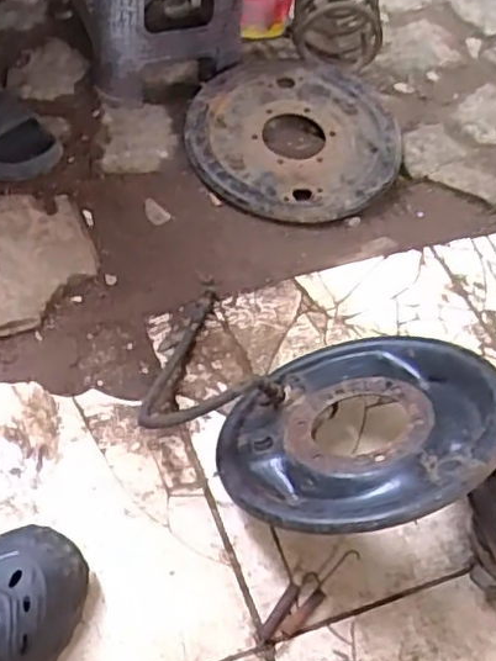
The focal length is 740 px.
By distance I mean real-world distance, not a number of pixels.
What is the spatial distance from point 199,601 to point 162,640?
4.9 cm

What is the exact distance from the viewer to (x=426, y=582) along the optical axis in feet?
2.31

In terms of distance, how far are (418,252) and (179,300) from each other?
0.32 metres

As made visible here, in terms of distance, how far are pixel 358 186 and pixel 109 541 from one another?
1.888ft

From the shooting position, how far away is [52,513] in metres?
0.70

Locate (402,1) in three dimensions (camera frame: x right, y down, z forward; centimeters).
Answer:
(28.0, -59.6, 136.2)

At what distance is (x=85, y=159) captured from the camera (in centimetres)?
101.3

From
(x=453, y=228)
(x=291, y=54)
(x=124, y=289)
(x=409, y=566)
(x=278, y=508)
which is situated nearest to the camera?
(x=278, y=508)

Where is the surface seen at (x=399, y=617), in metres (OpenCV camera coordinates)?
(0.139, 0.265, 0.680)

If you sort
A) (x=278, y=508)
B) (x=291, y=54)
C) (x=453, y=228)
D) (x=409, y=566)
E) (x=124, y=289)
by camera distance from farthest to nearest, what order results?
1. (x=291, y=54)
2. (x=453, y=228)
3. (x=124, y=289)
4. (x=409, y=566)
5. (x=278, y=508)

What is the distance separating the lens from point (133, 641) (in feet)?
2.10

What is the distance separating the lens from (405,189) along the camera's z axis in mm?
1018

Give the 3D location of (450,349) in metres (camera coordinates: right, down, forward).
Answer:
(0.198, 0.019, 0.727)

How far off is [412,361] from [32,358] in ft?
1.35

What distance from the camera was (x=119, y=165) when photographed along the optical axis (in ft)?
3.33

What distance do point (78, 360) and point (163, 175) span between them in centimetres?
32.4

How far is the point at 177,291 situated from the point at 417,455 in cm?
37.7

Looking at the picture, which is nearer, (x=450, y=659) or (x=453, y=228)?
(x=450, y=659)

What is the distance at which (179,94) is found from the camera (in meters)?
1.10

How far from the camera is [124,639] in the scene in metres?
0.64

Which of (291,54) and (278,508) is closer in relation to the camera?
(278,508)

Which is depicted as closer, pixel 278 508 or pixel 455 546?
pixel 278 508

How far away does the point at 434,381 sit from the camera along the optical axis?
737 millimetres
